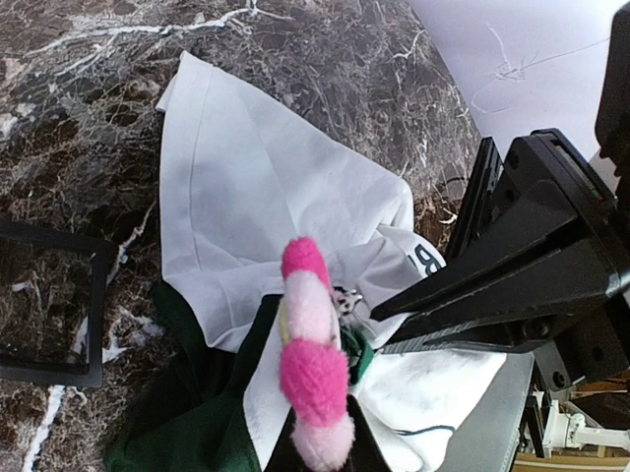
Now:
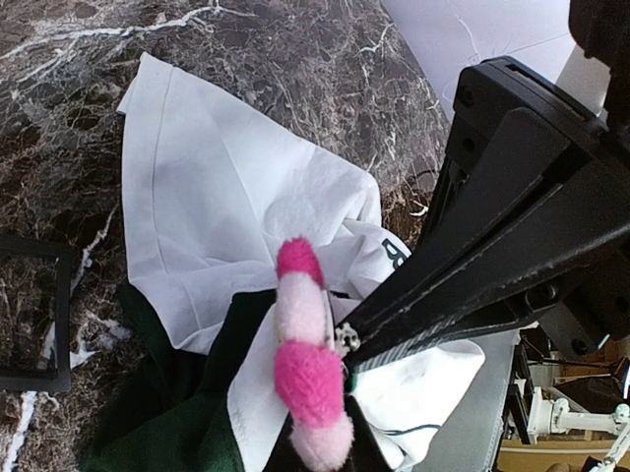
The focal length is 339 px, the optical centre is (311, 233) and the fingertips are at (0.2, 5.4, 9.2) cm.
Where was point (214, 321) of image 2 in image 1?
[247, 320]
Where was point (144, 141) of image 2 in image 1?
[183, 139]
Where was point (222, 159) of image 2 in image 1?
[261, 160]
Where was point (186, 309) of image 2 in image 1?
[222, 307]
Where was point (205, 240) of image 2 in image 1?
[240, 240]
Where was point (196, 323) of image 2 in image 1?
[230, 321]
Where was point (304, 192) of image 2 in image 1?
[340, 196]
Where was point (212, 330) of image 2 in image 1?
[243, 330]
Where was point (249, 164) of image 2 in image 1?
[287, 166]
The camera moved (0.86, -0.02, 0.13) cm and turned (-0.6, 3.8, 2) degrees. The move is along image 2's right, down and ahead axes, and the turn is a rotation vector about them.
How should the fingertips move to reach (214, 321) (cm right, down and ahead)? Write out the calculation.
Match in image 1: (247, 320)
Lens distortion: too large to triangulate
Depth by eye: about 16.1 cm
Right of the camera: about -4.9 cm
Down from the camera: about 4.4 cm
From the fingertips = (right, down, depth) - fingertips = (-4.9, 4.4, 16.1) - (0.2, 5.4, 9.2) = (-5.1, -1.0, 6.9) cm
Between the fingers? no
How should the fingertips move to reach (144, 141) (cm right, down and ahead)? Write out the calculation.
Match in image 1: (183, 139)
Lens distortion: too large to triangulate
Depth by eye: about 17.3 cm
Right of the camera: about -9.6 cm
Down from the camera: about -5.3 cm
From the fingertips = (right, down, depth) - fingertips = (-9.6, -5.3, 17.3) - (0.2, 5.4, 9.2) = (-9.8, -10.7, 8.1) cm
Between the fingers? no
